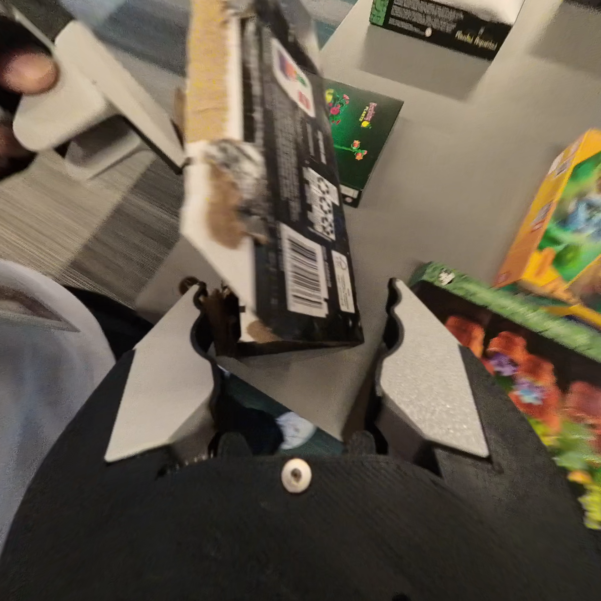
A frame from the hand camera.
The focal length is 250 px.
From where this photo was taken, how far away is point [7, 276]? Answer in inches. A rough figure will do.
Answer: That's 9 inches.
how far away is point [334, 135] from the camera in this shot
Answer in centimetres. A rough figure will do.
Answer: I'd say 40 centimetres.
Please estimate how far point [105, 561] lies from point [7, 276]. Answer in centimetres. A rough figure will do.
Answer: Straight line: 30 centimetres.
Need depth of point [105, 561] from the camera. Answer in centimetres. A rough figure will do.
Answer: The depth is 4 centimetres.
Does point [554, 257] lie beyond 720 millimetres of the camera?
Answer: No
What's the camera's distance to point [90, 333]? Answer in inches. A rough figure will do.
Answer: Point [90, 333] sits about 10 inches away.
